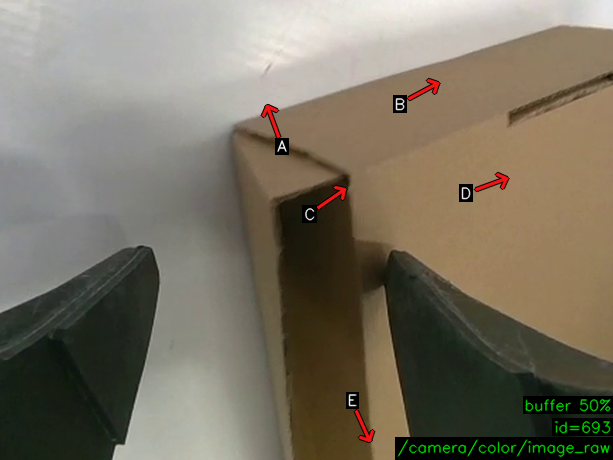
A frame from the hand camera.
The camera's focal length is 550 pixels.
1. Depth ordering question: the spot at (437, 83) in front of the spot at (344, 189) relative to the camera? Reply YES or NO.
NO.
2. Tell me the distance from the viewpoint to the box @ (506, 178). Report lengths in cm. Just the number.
17.3
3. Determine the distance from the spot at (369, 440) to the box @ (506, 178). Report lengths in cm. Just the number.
9.2
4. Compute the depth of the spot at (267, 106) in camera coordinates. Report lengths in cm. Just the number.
18.5
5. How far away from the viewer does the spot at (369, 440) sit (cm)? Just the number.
17.5
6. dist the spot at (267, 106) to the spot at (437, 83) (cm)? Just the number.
6.2
